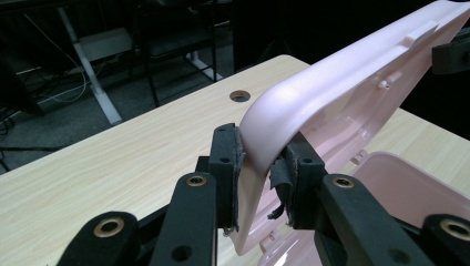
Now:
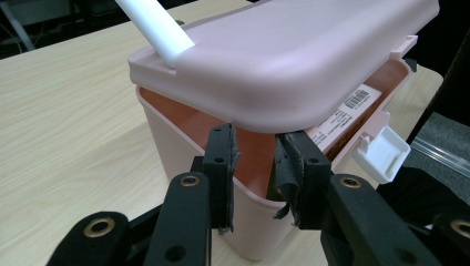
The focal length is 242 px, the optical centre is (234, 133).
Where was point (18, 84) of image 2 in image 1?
[105, 169]
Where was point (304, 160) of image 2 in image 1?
on the gripper
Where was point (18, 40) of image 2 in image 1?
[82, 70]
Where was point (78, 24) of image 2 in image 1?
[133, 56]
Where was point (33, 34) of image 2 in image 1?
[95, 65]
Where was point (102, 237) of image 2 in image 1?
on the gripper
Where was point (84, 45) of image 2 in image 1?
[159, 121]
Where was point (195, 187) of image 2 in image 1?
on the gripper
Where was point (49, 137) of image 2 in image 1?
hidden
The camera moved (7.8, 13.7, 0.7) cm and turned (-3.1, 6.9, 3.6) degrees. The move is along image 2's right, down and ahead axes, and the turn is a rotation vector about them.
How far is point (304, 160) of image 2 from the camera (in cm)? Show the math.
Match in image 1: it moves with the camera, so can't triangulate
Estimated depth ≈ 7.7 cm
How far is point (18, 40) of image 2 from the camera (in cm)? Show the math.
Match in image 1: (82, 70)
Lens distortion: small
Corrected for the turn = (82, 70) rotated by (3.1, -6.9, -3.6) degrees = (30, 61)
Disparity in y = 61 - 40 = 21 px
Pixels from centre = 61 - 133 = -72 px
Depth = (focal length · move down - pixels from centre · move ahead) / disparity = (242 · 13.7 - (-72) · 0.7) / 21 = (3315.4 - (-50.4)) / 21 = 3365.8 / 21 = 160.3 cm
